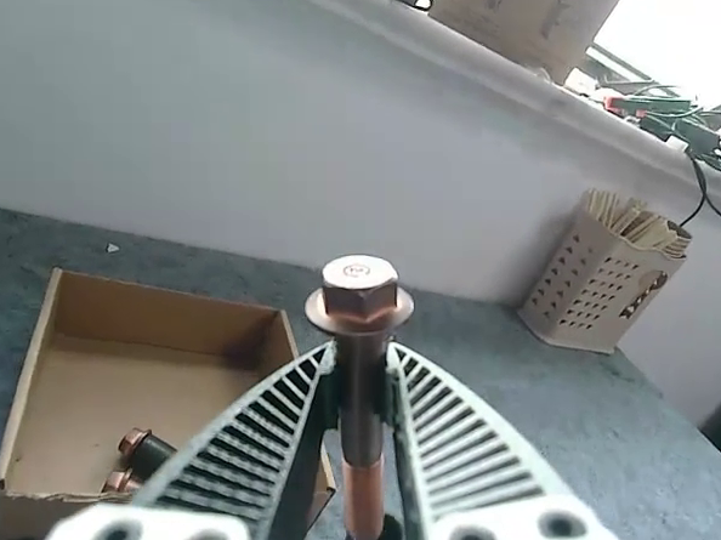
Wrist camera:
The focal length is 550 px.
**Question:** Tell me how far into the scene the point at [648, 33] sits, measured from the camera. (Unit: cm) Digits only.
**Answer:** 100.6

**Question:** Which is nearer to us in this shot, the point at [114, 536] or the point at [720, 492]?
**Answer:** point at [114, 536]

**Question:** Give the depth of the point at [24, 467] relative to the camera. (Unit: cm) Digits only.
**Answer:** 27.0

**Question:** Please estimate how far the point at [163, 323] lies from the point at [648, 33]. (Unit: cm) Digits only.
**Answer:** 102.9

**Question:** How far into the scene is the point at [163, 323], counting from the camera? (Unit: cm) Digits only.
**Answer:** 36.9

